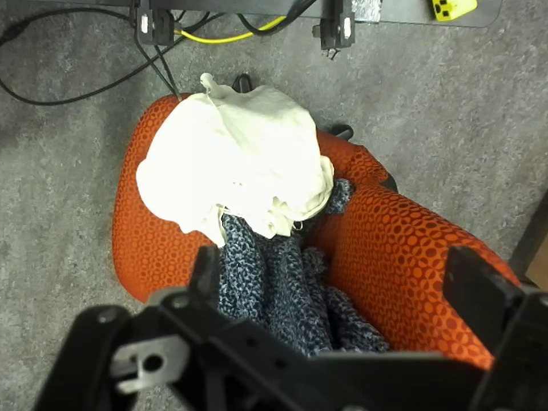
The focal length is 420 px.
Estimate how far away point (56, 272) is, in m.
1.545
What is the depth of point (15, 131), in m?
1.357
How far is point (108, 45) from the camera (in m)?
1.260
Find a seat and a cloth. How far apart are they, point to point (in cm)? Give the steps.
Seat: at (385, 241), depth ≈ 56.2 cm
Cloth: at (235, 163), depth ≈ 74.4 cm
Gap in the image plane ≈ 24.1 cm
Depth gap = 74.4 − 56.2 = 18.2 cm
Total distance = √(gap in the image plane² + depth gap²) = √(24.1² + 18.2²) = 30.2 cm
